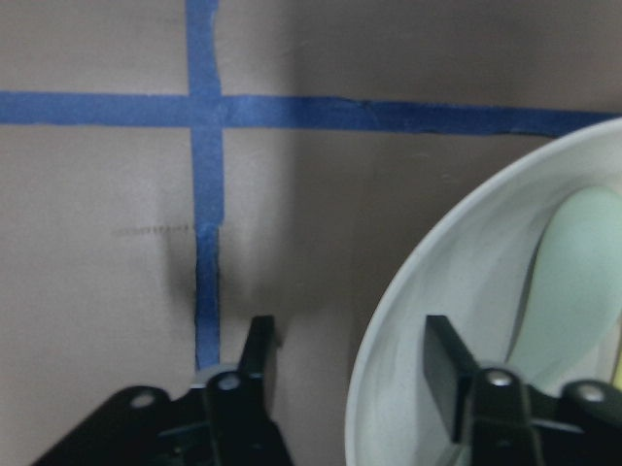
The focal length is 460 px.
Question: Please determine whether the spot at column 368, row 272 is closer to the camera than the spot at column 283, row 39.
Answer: No

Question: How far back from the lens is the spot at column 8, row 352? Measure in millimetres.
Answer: 158

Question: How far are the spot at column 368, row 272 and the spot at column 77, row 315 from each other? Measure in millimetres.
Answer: 104

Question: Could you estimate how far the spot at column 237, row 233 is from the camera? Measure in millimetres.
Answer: 157

